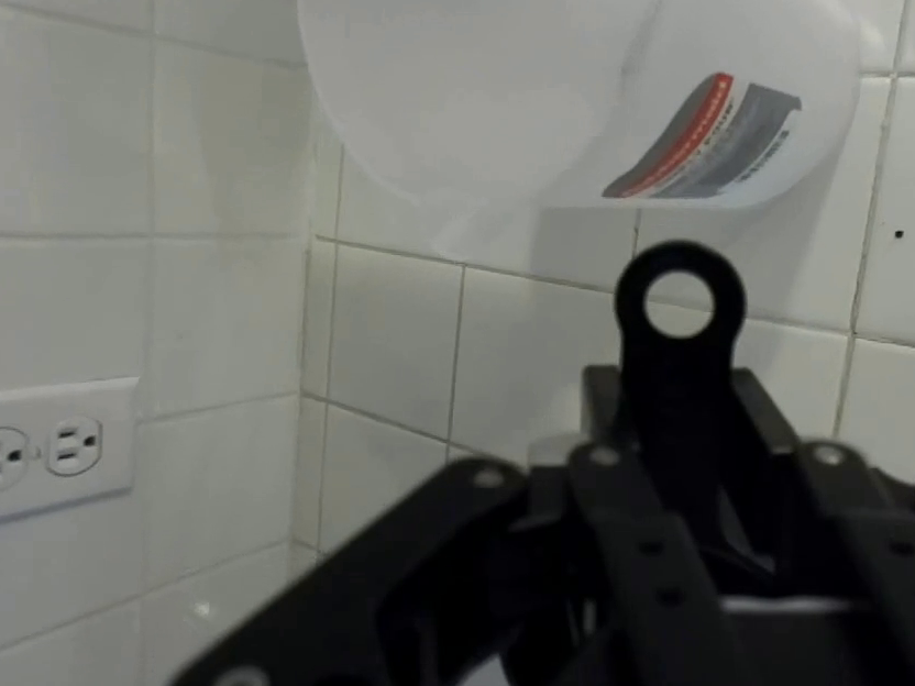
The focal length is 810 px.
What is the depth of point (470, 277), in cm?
48.6
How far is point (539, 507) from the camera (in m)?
0.12
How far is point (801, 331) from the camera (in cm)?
37.3
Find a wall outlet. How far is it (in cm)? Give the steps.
Location: (20, 451)
Edges: (14, 390), (28, 512)
Span in the image = sqrt((28 - 14)^2 + (512 - 390)^2) = 123 px
Physical span: about 6.9 cm
Depth = focal length * physical span / span in the image = 810 * 6.9 / 123 = 45.4 cm
